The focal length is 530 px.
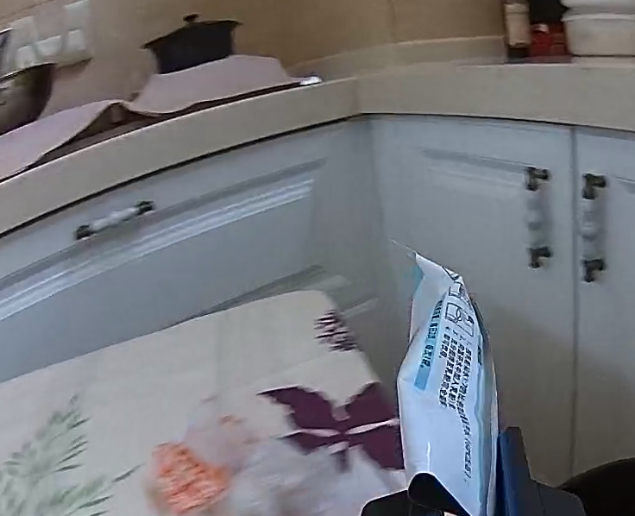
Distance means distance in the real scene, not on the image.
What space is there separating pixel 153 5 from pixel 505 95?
97.2cm

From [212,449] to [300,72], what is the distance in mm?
1142

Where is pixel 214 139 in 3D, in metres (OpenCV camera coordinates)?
(-0.150, -0.165, 0.726)

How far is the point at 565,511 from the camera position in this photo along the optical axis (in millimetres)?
76

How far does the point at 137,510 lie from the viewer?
0.28 meters

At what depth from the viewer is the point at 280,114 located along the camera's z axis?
2.494ft

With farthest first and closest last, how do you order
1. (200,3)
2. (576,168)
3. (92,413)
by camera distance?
(200,3) > (576,168) > (92,413)

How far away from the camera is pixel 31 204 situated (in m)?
0.63

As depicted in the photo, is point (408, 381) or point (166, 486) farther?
point (166, 486)

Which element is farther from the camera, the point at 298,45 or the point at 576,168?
the point at 298,45

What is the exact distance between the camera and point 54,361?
0.70 m

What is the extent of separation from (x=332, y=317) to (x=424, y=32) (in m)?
0.68

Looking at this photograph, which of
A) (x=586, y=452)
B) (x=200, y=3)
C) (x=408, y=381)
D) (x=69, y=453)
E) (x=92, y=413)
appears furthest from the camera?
(x=200, y=3)

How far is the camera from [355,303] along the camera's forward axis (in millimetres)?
921

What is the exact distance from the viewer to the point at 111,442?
349mm

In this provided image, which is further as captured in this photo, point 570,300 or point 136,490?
point 570,300

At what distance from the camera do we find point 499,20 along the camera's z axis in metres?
0.97

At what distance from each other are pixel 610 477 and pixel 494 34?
0.88m

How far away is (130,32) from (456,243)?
939 millimetres

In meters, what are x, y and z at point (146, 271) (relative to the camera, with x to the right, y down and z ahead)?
(-0.249, 0.013, 0.737)

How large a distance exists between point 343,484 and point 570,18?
3.062ft

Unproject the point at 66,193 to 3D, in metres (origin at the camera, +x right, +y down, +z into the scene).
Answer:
(-0.341, -0.091, 0.650)

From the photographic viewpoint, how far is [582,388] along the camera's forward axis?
0.59m
